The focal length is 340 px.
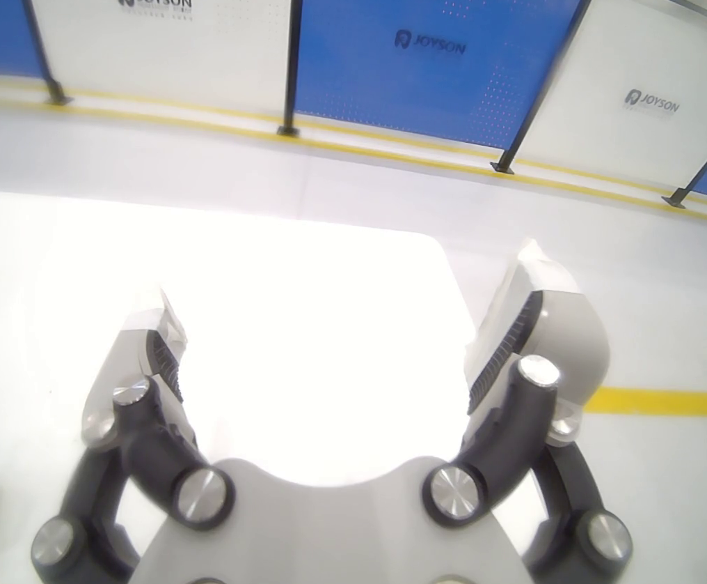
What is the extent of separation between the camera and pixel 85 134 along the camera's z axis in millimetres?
1701

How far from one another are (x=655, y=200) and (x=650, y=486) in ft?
8.113

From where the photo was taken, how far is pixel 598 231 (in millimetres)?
2058

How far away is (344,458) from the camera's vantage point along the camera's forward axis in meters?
0.265

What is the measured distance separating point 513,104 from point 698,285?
1554mm

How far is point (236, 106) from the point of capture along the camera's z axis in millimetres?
2036

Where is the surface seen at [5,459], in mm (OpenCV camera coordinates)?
(-245, 120, 215)

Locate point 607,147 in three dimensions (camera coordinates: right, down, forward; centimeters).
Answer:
(190.2, -107.6, 241.3)

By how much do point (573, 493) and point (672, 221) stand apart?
332.9 centimetres

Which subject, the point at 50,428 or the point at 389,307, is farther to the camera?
the point at 389,307

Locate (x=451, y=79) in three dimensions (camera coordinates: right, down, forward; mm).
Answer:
(607, -1308, 1970)

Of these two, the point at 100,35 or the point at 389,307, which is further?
the point at 100,35

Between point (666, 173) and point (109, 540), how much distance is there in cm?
379.8

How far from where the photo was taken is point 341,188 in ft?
5.873

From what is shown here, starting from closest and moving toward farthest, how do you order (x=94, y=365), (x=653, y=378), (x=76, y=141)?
(x=94, y=365)
(x=653, y=378)
(x=76, y=141)

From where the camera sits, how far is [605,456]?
1.138 m

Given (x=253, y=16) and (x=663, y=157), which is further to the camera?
(x=663, y=157)

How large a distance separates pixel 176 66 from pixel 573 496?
8.252ft

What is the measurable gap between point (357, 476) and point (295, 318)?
0.506 feet

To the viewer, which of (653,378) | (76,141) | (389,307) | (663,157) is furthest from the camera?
(663,157)

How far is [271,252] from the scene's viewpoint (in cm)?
40.2

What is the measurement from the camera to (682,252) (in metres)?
2.109

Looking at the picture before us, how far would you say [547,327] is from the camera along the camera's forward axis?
0.081 metres
